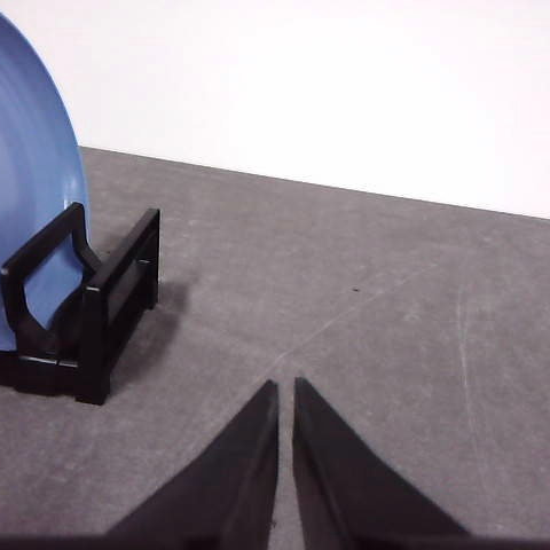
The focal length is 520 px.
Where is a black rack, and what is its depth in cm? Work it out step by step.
Location: (67, 358)
Edge pixels: (26, 391), (38, 231)
Apparent span = √((38 - 26)² + (391 - 231)²) = 160 px
Physical span ≈ 9.4 cm
Depth = focal length × physical span / apparent span = 520 × 9.4 / 160 = 30.6 cm
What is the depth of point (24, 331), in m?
0.29
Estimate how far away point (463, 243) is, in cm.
61.2
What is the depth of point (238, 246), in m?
0.51
